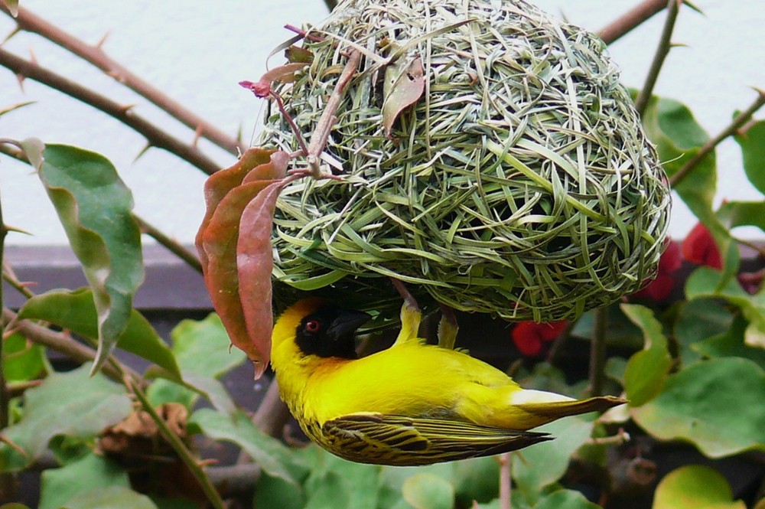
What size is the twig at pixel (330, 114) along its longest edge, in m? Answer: 0.041 m.
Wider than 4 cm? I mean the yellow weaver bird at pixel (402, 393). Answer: Yep.
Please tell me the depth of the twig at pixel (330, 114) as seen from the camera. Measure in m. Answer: 0.401 m.
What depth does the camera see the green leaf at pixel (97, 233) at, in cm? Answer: 41.2 cm.
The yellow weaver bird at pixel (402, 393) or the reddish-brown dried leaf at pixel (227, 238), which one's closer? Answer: The reddish-brown dried leaf.
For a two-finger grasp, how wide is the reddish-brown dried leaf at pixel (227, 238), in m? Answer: 0.020 m.
